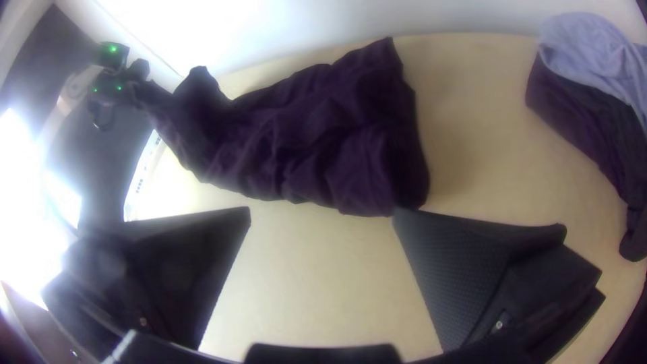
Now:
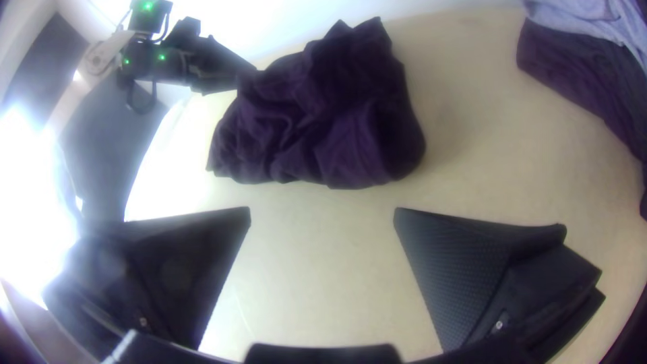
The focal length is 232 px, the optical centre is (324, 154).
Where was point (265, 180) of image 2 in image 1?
[277, 199]
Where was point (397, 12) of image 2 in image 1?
[407, 24]
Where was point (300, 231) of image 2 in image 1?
[308, 250]
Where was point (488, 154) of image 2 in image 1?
[487, 192]
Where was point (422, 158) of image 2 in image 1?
[428, 192]
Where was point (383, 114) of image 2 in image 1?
[395, 150]
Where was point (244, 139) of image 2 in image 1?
[252, 157]
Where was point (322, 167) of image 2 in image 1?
[335, 195]
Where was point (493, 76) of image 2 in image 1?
[500, 112]
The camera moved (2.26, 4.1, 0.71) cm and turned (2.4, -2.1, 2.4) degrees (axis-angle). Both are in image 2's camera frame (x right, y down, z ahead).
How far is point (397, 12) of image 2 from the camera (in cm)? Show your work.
In image 1: (407, 24)
Lens distortion: too large to triangulate
Depth by eye ≈ 42.3 cm
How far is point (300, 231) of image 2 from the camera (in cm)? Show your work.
In image 1: (308, 250)
Lens distortion: too large to triangulate
Depth by eye ≈ 25.3 cm
